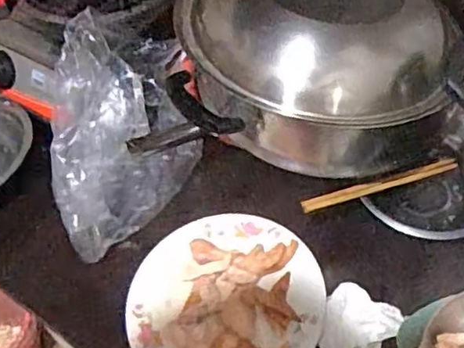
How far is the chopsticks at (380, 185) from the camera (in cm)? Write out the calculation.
Opposite edges: (301, 208), (457, 161)
Real size ≈ 18.6 cm
Size in pixels = √((457 - 301)² + (208 - 161)²) = 163 px
Focal length ≈ 600 px
Distance = focal length · real size / size in pixels = 600 · 18.6 / 163 = 68.5 cm
